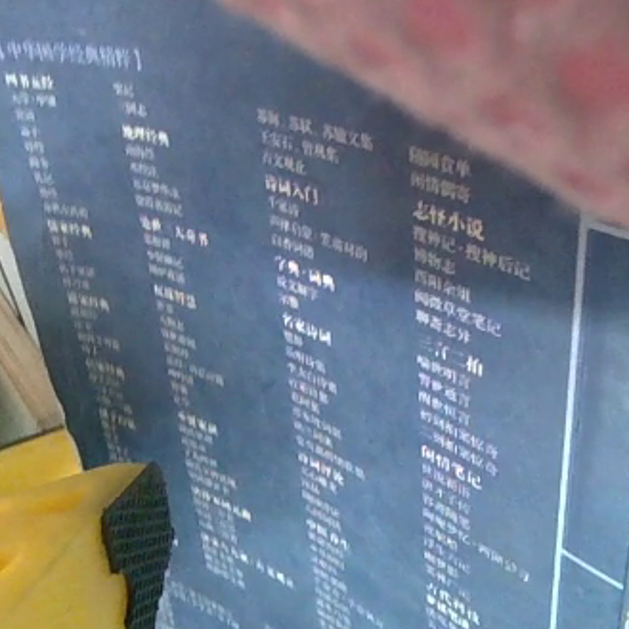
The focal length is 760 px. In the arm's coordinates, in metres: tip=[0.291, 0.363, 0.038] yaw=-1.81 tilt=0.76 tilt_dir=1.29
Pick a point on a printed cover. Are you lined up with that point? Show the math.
Printed cover: at (354, 327)
Spot straight below the gripper: (478, 443)
Offset right in the image ≈ -0.022 m
Offset up in the image ≈ 0.010 m
Image right, in the arm's axes = (cos(yaw), sin(yaw)) = (cos(-1.81), sin(-1.81)) = (-0.237, -0.972)
Image up, in the arm's axes = (-sin(yaw), cos(yaw)) = (0.972, -0.237)
Move = offset right × image right + offset up × image up = -0.022 × (-0.237, -0.972) + 0.010 × (0.972, -0.237) = (0.015, 0.019) m
Goal = tip + move = (0.291, 0.363) + (0.015, 0.019) = (0.306, 0.382) m
Length of the move = √(0.015² + 0.019²) = 0.024 m
Lined up (within 0.02 m)? 0.024 ≥ 0.02, so no
